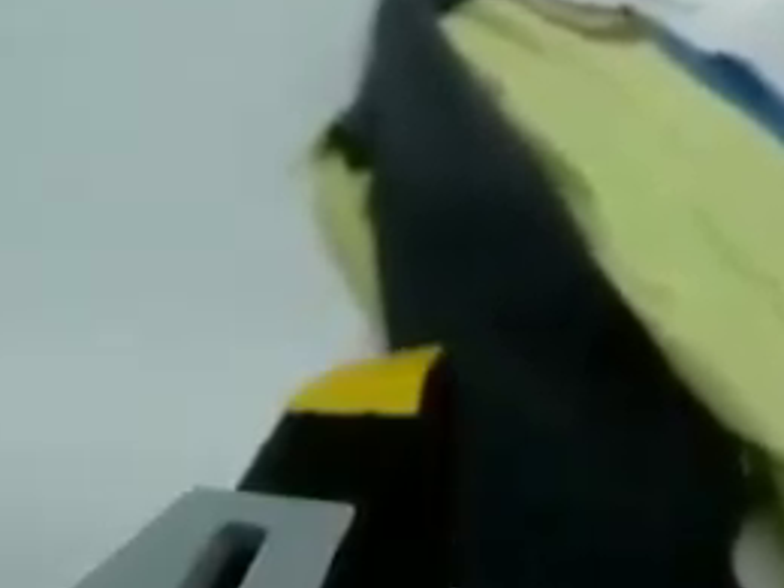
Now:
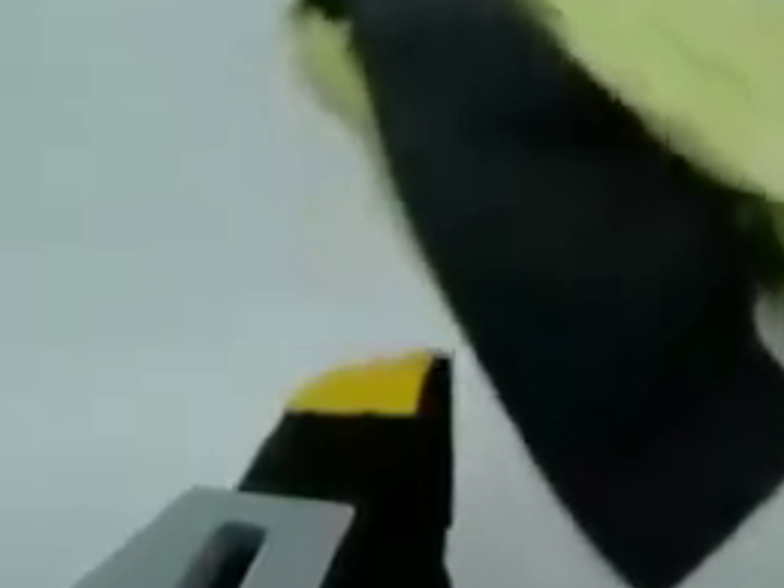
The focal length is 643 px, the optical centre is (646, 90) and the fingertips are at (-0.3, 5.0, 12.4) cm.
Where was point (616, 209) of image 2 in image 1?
[614, 430]
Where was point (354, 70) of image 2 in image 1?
[366, 230]
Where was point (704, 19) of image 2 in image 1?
[738, 208]
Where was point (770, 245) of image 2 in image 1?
[763, 484]
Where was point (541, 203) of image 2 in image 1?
[538, 413]
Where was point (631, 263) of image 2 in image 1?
[618, 491]
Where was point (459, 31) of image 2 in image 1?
[483, 201]
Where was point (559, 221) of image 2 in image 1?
[553, 435]
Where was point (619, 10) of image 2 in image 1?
[655, 191]
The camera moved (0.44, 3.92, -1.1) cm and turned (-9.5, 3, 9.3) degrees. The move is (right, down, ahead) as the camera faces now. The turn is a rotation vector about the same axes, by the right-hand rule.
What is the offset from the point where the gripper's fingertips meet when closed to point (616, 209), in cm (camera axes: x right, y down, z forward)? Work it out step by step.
Match in image 1: (614, 430)
Lens distortion: too large to triangulate
Depth by eye ≈ 21.2 cm
Right of the camera = (x − centre x) × depth / focal length = (616 − 646) × 21.2 / 643 = -1.0 cm
Down from the camera = (y − centre y) × depth / focal length = (209 − 90) × 21.2 / 643 = 3.9 cm
Offset = (right, down, depth) − fingertips = (-1.0, 3.9, 21.2) − (-0.3, 5.0, 12.4) = (-0.7, -1.1, 8.8) cm
Between the fingers? no
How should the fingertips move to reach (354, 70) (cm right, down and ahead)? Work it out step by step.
Match in image 1: (366, 230)
Lens distortion: too large to triangulate
Depth by eye ≈ 22.0 cm
Right of the camera ≈ -10.8 cm
Down from the camera ≈ -0.7 cm
Offset = (right, down, depth) − fingertips = (-10.8, -0.7, 22.0) − (-0.3, 5.0, 12.4) = (-10.5, -5.7, 9.6) cm
Between the fingers? no
